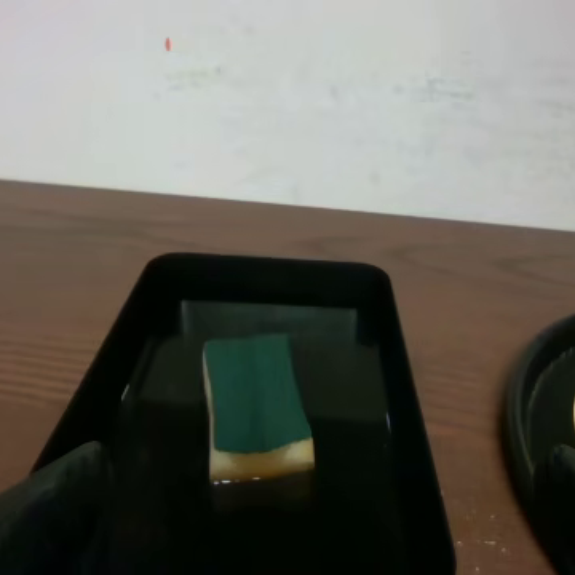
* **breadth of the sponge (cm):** 5.1
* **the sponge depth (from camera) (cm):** 27.8
